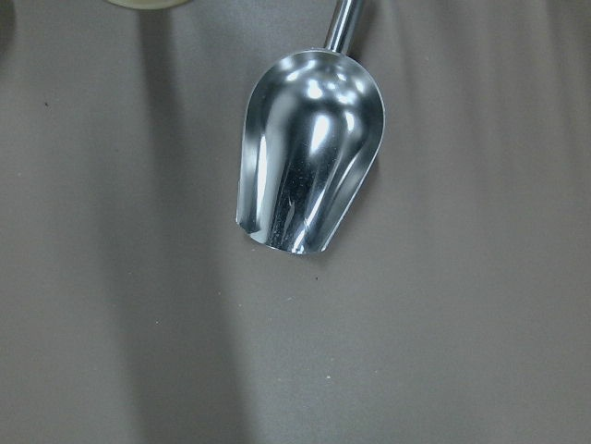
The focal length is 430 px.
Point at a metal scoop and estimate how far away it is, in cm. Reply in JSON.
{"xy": [315, 115], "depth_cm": 30.1}
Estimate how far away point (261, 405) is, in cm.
34.0
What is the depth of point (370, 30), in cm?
33.3
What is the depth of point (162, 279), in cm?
33.6
